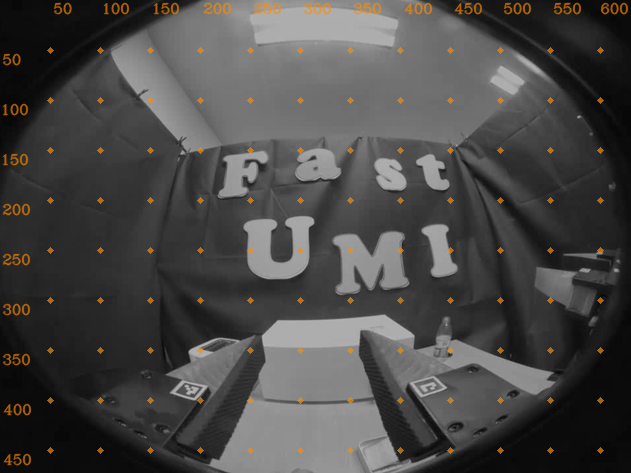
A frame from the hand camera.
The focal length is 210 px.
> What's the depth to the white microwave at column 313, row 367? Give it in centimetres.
46.2 cm
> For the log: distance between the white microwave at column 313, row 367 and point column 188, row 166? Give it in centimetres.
148.1 cm
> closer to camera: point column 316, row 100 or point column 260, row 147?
point column 260, row 147
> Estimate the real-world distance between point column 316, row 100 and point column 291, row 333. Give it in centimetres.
264.2 cm
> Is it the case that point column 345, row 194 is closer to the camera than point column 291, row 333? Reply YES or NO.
NO
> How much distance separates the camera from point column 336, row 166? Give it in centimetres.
119.0 cm
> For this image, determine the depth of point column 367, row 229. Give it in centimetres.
104.6 cm
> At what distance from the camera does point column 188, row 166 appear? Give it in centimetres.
118.4 cm
